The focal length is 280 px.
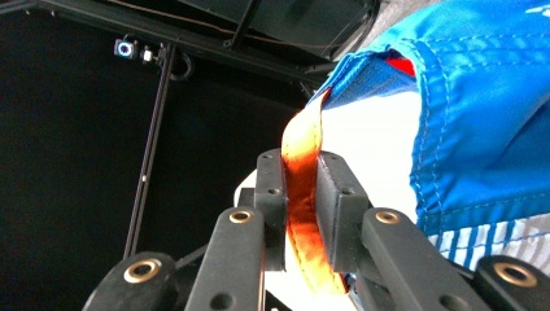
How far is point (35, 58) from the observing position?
1251 millimetres

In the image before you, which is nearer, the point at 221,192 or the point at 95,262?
the point at 95,262

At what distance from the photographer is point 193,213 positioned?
1.280 meters

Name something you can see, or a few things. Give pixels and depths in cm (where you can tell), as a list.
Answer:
- blue fabric [483, 122]
- orange-red strap [302, 200]: 13.7 cm

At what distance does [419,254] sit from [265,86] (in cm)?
170.0

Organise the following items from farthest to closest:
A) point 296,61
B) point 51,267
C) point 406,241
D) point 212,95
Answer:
point 296,61, point 212,95, point 51,267, point 406,241

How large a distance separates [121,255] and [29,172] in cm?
48.4

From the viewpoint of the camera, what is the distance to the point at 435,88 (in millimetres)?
107

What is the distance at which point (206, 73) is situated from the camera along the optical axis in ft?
5.193

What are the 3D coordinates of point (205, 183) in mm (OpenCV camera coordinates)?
(-329, 135, 1349)

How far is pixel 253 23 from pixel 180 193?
1.014 meters

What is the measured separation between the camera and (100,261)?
1.075 meters

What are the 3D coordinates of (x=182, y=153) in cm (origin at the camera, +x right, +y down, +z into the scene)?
(-44.3, -0.8, 135.5)

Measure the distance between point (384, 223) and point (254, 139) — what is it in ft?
4.856

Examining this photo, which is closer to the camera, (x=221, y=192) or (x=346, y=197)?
(x=346, y=197)

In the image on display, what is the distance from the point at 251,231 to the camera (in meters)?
0.072

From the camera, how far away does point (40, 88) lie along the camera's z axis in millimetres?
1218

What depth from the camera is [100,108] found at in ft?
4.213
